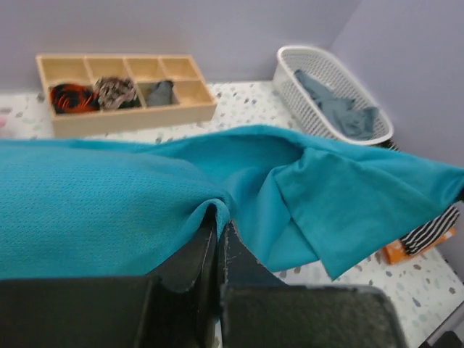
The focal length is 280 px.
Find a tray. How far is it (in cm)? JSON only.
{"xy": [193, 105], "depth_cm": 57.5}
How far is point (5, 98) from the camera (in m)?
0.497
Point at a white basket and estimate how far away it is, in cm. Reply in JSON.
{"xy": [315, 61], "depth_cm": 85.0}
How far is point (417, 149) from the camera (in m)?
0.722
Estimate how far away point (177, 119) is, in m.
0.586
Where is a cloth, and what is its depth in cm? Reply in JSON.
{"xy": [160, 96], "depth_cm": 56.7}
